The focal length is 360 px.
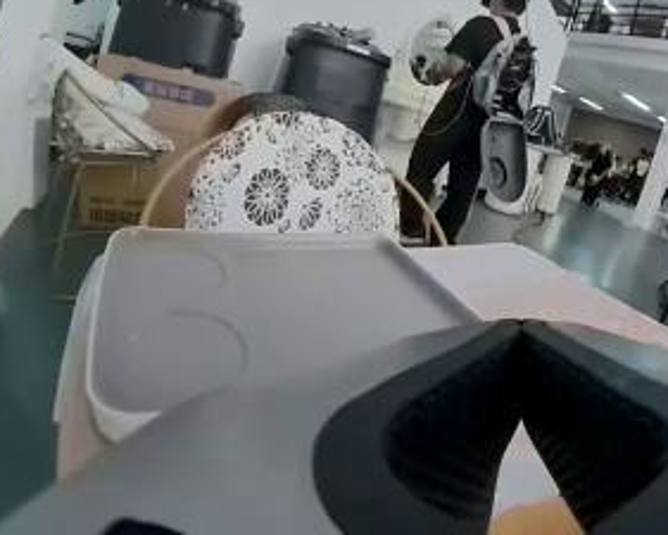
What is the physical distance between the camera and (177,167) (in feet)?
1.934

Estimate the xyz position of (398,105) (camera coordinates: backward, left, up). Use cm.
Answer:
(-220.5, -36.2, 104.0)

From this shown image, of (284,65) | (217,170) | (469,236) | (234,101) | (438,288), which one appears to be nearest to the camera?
(438,288)

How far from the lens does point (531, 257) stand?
536 millimetres

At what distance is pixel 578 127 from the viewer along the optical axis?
19.399 ft

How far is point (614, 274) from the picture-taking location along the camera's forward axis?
83.68 inches

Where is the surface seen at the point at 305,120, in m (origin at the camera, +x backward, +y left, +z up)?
(-0.673, 0.067, 0.267)

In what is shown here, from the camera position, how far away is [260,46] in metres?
2.078

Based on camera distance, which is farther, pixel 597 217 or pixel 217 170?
pixel 597 217

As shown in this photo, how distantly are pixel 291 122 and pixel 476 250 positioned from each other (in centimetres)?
40.8

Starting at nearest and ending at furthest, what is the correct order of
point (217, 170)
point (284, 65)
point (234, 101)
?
point (217, 170), point (234, 101), point (284, 65)

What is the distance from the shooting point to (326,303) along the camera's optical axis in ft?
1.202

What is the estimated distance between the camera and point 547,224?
2.972m

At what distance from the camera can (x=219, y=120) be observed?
1479 millimetres

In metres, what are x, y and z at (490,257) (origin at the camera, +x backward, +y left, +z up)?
(-0.516, -0.229, 0.006)

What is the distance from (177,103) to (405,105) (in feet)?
4.648

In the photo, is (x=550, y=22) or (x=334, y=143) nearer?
(x=334, y=143)

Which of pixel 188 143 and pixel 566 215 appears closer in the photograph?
pixel 188 143

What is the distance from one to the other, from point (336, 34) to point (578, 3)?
5538 millimetres

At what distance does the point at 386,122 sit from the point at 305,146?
1771 millimetres

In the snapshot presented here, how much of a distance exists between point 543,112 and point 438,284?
3.243m

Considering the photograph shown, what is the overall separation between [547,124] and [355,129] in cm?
215.7

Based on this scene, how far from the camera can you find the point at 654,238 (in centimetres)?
313.8
